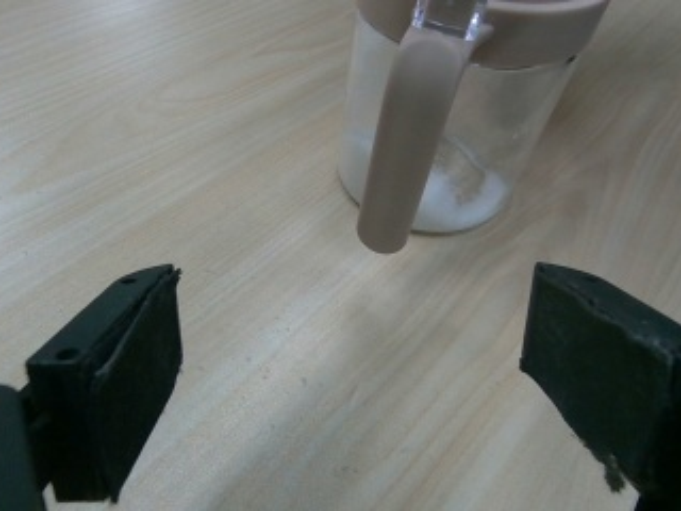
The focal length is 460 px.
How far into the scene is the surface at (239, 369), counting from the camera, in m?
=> approximately 0.150 meters
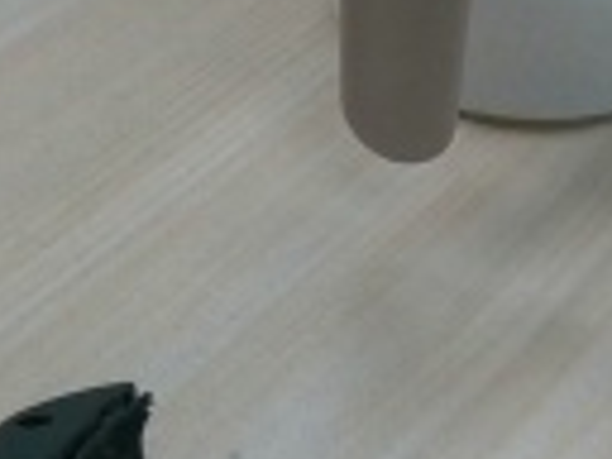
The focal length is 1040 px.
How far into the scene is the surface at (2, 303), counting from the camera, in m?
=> approximately 0.171 meters
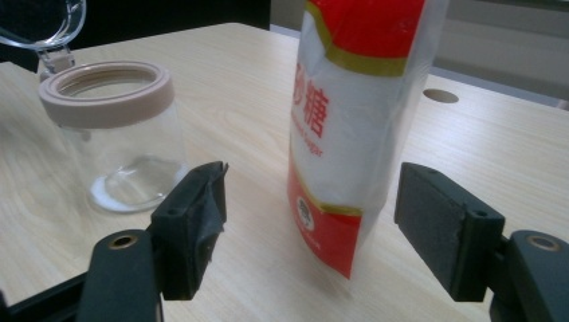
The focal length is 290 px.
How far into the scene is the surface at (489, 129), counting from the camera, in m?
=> approximately 0.345 meters
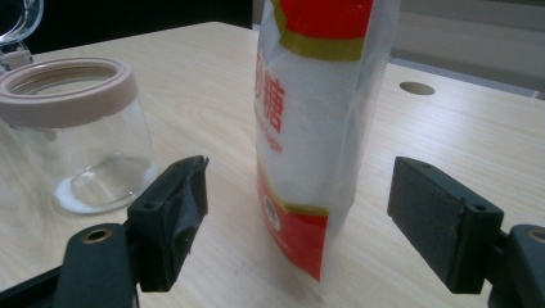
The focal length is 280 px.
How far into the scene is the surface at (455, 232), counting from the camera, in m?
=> approximately 0.070 meters
